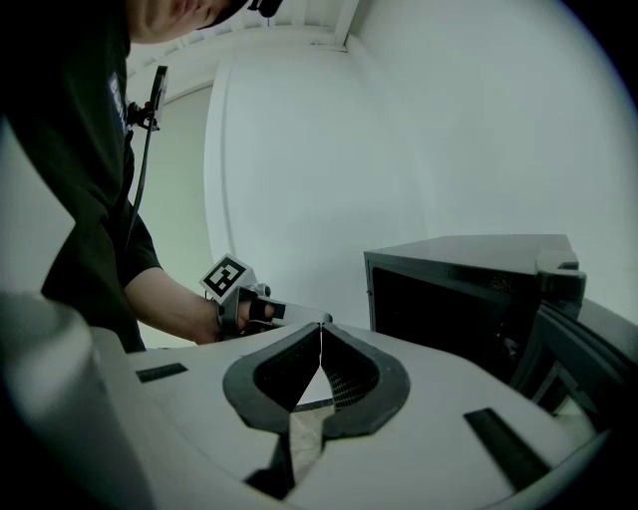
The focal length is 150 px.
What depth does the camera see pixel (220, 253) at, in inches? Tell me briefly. From where the picture was taken, pixel (220, 253) is about 23.9 in away.
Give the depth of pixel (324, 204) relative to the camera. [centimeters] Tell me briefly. The distance between the lens and pixel (324, 204) is 66.2 cm.
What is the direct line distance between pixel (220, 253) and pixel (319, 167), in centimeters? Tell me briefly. Going straight from pixel (220, 253) to pixel (319, 167) covers 59.9 cm.
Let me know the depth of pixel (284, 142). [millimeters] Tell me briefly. The distance between the lens and pixel (284, 142) is 617 mm.
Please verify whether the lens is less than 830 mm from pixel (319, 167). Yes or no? yes
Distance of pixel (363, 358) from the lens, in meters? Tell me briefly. From the viewpoint of this photo, pixel (363, 358) is 0.062 m away.
